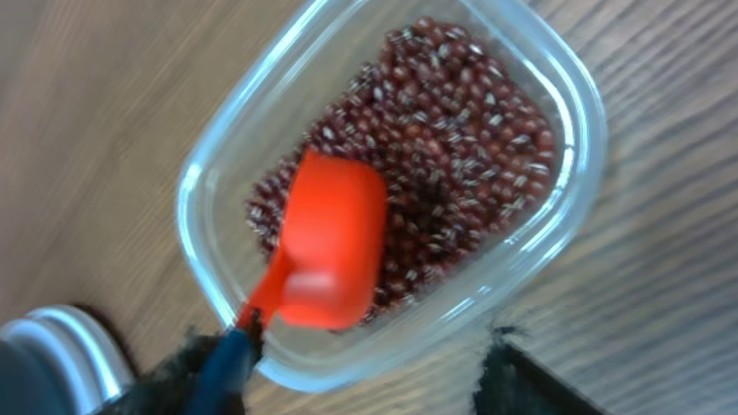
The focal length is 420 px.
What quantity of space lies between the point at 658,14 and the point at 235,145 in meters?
0.178

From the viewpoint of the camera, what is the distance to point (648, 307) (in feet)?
0.565

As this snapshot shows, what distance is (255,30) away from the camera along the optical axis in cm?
25.2

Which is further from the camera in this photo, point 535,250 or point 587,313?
point 587,313

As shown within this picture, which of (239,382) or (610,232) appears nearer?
(239,382)

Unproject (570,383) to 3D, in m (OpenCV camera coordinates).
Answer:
(0.089, 0.077, 0.186)

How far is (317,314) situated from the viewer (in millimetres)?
147

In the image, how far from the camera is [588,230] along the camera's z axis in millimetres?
180

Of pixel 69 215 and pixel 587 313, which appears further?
pixel 69 215

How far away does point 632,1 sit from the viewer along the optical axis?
0.168 meters

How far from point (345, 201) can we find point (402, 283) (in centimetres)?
5.3

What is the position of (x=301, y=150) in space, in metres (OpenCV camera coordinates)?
(-0.032, -0.027, 0.201)

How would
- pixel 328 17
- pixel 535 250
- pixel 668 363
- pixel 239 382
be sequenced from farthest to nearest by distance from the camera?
pixel 668 363 > pixel 328 17 > pixel 535 250 > pixel 239 382

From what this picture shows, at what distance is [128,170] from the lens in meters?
0.311

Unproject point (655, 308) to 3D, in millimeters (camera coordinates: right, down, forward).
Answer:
(116, 41, 171)

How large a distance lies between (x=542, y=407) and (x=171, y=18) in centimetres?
31.6

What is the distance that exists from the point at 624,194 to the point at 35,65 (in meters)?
0.458

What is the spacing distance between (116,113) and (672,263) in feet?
1.173

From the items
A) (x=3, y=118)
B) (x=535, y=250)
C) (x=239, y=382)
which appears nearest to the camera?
(x=239, y=382)

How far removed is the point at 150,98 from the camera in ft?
0.973

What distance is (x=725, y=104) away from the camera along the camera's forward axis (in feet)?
0.518

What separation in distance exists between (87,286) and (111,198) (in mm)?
82

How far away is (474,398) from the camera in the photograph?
205 mm
